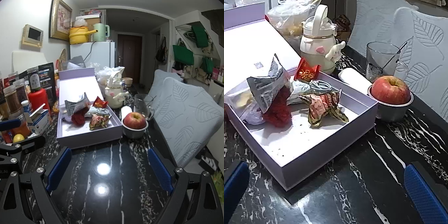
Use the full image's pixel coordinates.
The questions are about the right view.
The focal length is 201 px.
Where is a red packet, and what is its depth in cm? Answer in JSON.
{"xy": [307, 72], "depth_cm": 43.4}
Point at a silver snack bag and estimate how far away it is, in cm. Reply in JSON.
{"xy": [267, 83], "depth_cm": 33.5}
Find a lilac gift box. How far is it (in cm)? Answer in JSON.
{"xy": [325, 145], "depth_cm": 29.7}
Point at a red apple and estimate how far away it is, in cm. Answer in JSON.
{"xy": [391, 89], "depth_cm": 36.4}
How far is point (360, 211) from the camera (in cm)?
25.1
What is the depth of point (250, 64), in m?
0.439
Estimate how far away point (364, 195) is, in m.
0.272
